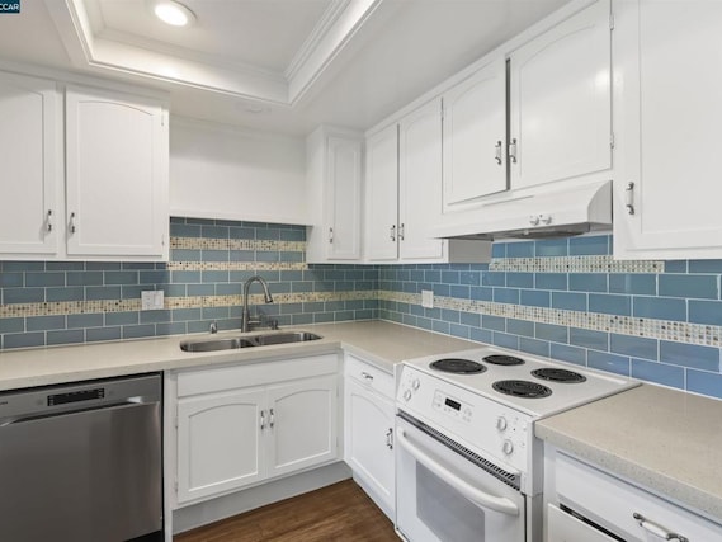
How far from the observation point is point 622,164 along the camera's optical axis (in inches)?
44.4

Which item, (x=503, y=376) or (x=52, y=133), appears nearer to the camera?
(x=503, y=376)

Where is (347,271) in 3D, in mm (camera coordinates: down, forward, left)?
(0, 2898, 104)

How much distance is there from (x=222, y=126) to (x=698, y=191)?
245 cm

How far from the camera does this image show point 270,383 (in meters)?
2.04

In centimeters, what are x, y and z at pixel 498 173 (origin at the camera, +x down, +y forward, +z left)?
(-41, 155, -58)

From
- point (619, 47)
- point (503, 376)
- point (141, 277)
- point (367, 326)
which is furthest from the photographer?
point (367, 326)

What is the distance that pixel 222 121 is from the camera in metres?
2.41

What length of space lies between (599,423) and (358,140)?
2146 millimetres

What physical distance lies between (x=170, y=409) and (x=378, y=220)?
1550 mm

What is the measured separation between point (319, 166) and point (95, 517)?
7.07 ft

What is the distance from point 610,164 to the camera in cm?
116

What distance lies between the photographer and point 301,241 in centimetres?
274

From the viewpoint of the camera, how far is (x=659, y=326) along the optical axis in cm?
132

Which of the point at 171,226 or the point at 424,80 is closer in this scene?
the point at 424,80

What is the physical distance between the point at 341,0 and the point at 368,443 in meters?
2.07

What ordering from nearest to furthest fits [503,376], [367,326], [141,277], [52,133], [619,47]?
[619,47] < [503,376] < [52,133] < [141,277] < [367,326]

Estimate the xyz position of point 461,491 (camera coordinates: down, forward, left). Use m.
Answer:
(0.74, 1.23, -0.34)

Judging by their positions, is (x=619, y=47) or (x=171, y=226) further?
(x=171, y=226)

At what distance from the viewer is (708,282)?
1202 mm

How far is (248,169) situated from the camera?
2.56 metres

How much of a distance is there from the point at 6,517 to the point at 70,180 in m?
1.44

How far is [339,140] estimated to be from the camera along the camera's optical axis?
8.18ft
